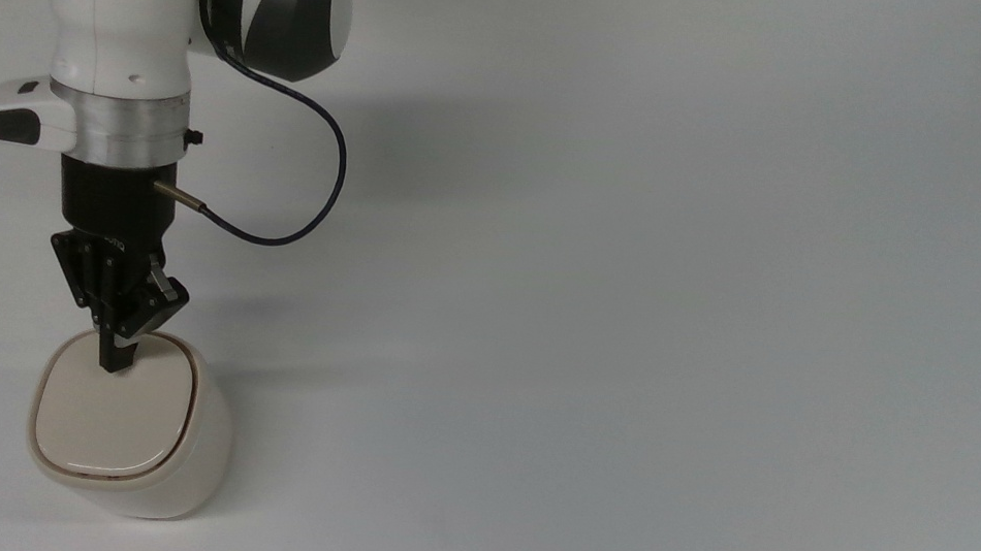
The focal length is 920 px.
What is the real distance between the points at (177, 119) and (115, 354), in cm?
20.1
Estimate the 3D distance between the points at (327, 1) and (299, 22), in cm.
2.5
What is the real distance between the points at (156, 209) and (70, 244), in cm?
10.5
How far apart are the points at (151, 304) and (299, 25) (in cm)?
22.0
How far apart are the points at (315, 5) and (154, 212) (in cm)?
18.0
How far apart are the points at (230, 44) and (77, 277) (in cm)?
21.2
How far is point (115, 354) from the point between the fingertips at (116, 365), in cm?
2.0
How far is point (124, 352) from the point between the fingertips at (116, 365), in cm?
2.4
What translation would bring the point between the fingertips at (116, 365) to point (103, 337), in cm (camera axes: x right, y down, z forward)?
-0.1, -2.3, -2.1
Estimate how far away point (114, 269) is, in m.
0.651
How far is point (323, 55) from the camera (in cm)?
66.0
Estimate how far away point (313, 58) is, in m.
0.658
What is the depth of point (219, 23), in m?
0.633
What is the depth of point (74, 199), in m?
0.620
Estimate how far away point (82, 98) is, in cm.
57.6
